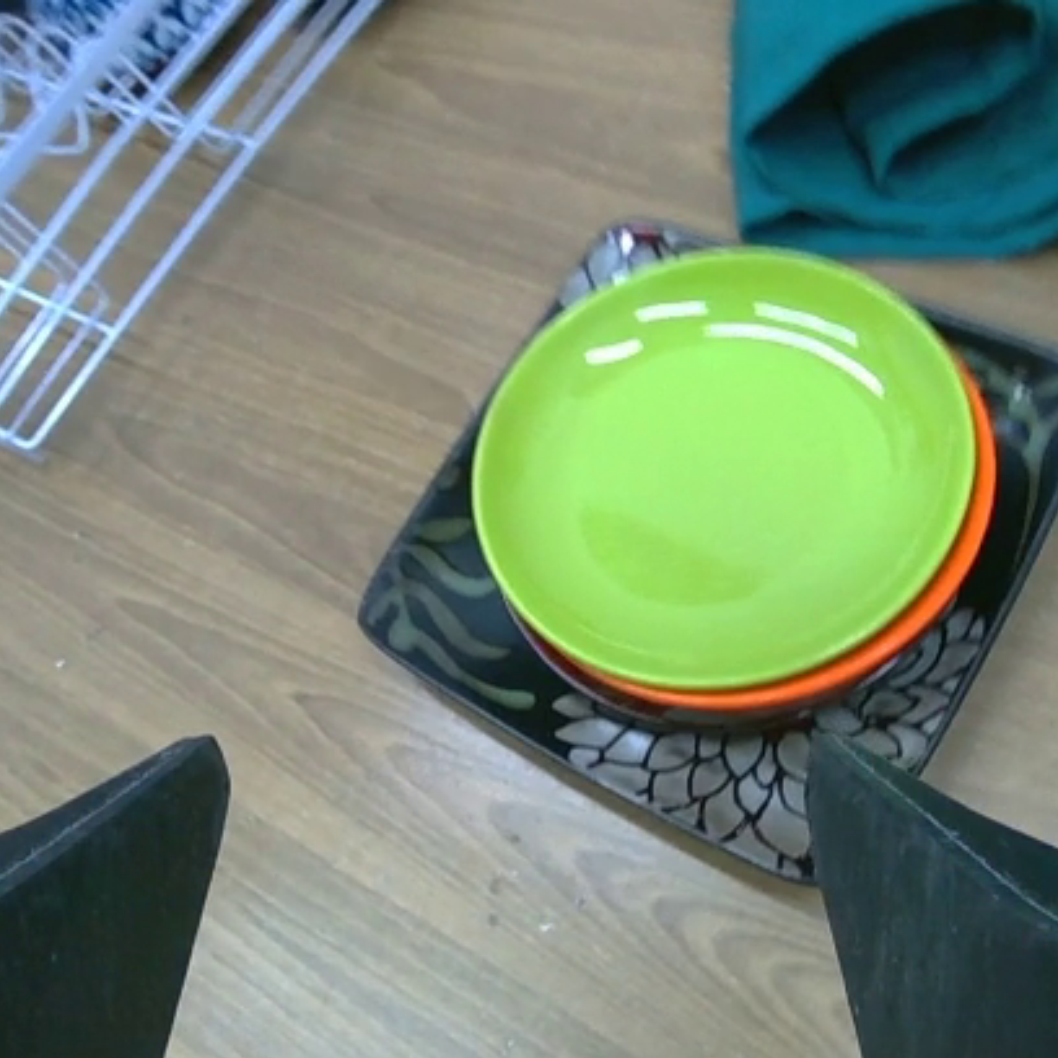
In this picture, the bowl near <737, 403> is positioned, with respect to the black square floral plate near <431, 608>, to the right.
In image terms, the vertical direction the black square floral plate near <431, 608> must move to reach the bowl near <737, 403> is up.
